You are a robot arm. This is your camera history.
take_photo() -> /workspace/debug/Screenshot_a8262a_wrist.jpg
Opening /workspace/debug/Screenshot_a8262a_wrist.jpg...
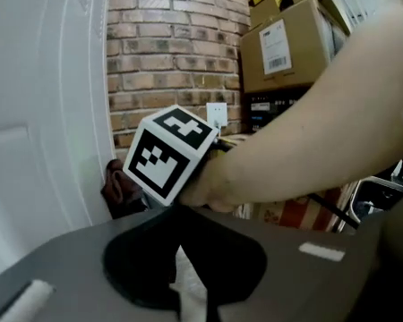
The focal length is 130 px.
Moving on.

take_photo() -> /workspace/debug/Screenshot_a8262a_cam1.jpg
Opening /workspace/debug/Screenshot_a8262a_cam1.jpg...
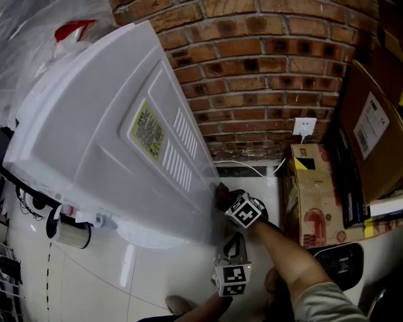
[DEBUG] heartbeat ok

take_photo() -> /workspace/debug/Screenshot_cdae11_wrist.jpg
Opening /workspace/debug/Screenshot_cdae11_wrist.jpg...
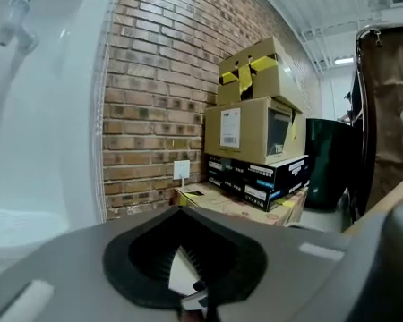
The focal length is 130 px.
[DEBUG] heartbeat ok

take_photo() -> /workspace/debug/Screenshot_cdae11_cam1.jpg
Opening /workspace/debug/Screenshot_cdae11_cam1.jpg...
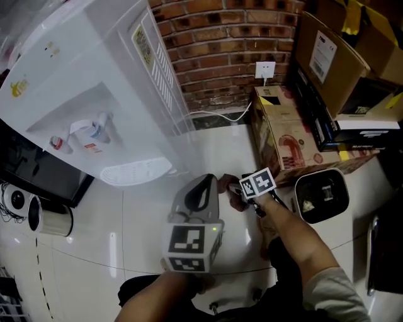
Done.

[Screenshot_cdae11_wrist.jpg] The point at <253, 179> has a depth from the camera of 50.2cm.
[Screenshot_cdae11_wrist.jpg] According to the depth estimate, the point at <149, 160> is 54.6cm from the camera.
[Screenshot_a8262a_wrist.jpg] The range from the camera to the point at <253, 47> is 36.9cm.
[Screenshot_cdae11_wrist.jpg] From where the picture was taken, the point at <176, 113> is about 57.5cm away.
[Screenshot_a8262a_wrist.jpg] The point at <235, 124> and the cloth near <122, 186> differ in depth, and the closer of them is the cloth near <122, 186>.
